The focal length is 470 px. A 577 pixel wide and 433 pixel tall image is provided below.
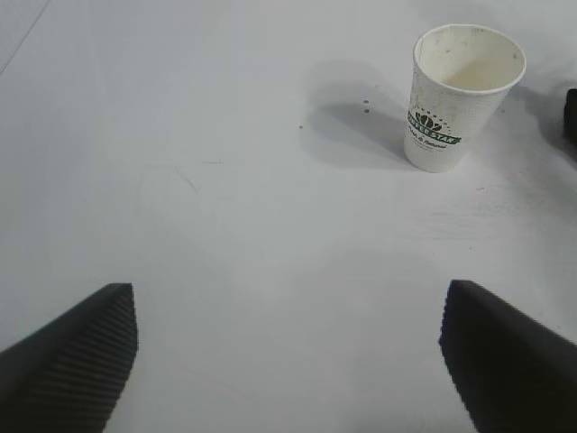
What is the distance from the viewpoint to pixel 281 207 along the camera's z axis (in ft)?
1.40

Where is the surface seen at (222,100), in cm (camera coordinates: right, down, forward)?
(-7.8, -11.1, 50.2)

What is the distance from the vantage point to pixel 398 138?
47.4 centimetres

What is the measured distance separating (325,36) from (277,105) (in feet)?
0.42

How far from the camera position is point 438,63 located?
407 mm

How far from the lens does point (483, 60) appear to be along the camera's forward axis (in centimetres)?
39.6

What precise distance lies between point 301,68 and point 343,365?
333 mm

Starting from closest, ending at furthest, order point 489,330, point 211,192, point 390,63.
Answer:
1. point 489,330
2. point 211,192
3. point 390,63

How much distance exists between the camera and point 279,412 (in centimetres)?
32.8

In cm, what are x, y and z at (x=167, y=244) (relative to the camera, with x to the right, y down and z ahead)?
(-11.0, 3.5, 40.4)

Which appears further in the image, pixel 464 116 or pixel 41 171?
pixel 41 171

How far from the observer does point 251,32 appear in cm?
56.5

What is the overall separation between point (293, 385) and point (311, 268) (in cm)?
9.5

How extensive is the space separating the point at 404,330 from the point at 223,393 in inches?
5.66

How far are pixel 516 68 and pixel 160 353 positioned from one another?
0.35 metres

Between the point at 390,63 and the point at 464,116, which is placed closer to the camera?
the point at 464,116

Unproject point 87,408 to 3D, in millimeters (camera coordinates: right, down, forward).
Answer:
(-40, 39, 90)

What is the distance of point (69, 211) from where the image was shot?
42.3 cm

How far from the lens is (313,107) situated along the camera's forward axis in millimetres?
497

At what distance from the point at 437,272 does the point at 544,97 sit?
257 mm

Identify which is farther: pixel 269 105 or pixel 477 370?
pixel 269 105

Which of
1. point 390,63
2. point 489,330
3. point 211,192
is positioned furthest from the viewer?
point 390,63

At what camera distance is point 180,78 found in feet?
1.71
